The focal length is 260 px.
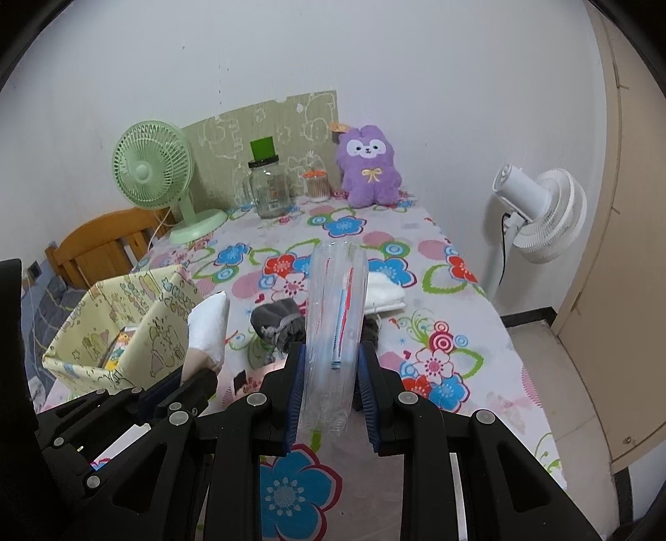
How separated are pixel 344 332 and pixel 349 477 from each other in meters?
0.133

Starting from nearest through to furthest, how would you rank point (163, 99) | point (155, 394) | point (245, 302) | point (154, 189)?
point (155, 394) → point (245, 302) → point (154, 189) → point (163, 99)

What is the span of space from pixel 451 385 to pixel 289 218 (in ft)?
1.570

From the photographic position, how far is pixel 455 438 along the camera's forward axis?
0.062m

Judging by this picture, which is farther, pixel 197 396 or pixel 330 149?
pixel 330 149

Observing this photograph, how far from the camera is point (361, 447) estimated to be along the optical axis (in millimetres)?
177

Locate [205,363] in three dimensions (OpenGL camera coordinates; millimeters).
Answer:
(-81, -50, -145)

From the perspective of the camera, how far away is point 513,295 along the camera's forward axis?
92.5cm

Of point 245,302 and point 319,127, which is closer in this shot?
point 245,302

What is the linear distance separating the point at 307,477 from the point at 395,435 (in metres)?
0.147

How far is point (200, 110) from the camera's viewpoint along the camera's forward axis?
51.5cm

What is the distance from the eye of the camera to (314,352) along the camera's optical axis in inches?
4.62

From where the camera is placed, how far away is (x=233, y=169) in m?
0.633

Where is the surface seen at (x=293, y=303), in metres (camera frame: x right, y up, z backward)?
(-0.042, -0.020, -0.285)

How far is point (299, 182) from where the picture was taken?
666mm

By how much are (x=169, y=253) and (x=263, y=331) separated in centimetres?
44.8

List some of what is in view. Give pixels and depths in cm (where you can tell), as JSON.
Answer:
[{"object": "clear plastic bottle", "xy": [337, 300]}, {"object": "white floor fan", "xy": [537, 212], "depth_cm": 48.7}, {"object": "box", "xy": [137, 316]}]

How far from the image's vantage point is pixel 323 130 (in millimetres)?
578
